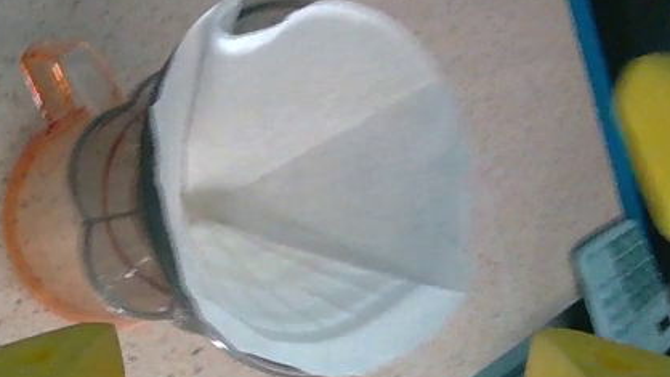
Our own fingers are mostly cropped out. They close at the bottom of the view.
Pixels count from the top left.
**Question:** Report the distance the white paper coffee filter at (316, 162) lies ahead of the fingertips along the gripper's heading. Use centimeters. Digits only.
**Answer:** 11.3

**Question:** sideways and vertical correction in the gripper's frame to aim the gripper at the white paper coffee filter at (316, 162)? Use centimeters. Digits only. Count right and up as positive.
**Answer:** (-0.3, -3.1)

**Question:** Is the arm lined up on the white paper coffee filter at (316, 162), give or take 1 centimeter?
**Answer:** no

